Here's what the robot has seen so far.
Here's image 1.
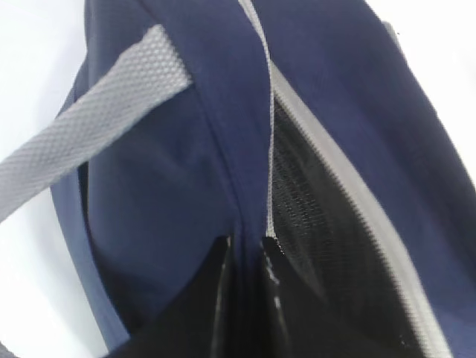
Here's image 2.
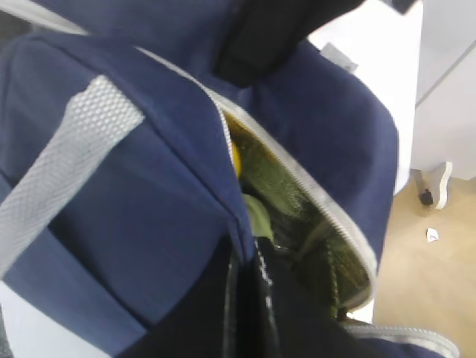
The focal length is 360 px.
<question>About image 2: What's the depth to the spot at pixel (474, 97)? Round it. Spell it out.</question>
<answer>One hundred one centimetres</answer>
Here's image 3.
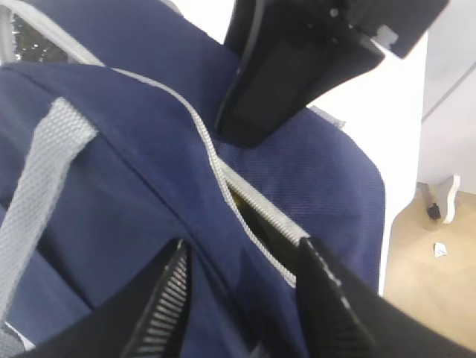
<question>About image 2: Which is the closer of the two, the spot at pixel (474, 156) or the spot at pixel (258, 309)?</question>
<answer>The spot at pixel (258, 309)</answer>
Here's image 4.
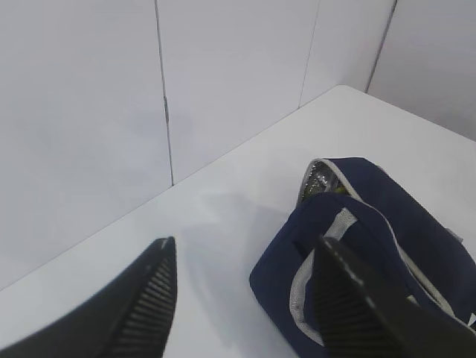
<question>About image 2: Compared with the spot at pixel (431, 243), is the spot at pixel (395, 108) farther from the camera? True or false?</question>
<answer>False</answer>
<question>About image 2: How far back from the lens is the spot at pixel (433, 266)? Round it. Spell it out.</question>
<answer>One hundred twenty-four centimetres</answer>
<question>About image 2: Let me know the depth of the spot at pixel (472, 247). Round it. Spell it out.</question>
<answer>One hundred thirty-one centimetres</answer>
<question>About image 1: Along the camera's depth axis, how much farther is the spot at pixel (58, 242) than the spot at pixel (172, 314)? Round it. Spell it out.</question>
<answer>Eighteen centimetres</answer>
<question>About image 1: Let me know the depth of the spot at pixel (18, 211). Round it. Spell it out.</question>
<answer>Twenty-five centimetres</answer>
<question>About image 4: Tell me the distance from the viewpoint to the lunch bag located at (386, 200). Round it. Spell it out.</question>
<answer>Forty-two centimetres</answer>
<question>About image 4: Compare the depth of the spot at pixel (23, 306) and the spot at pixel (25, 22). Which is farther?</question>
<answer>The spot at pixel (23, 306)</answer>
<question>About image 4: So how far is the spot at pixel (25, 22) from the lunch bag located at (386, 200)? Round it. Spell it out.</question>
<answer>Forty-two centimetres</answer>
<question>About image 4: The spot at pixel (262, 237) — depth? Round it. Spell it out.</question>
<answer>Sixty-one centimetres</answer>
